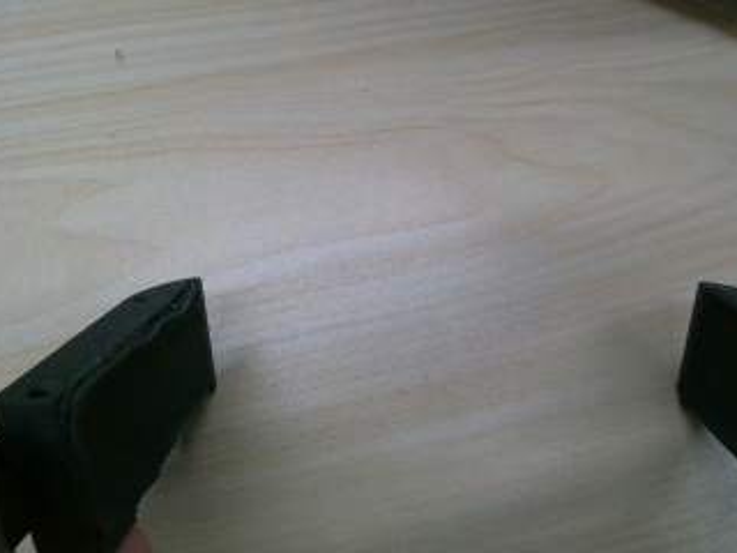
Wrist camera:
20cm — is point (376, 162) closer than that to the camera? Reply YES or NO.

YES.

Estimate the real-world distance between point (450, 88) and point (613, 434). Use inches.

3.7

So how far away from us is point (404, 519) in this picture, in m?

0.086

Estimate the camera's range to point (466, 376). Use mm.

96

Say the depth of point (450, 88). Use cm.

13.2

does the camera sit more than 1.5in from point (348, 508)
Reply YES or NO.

YES.

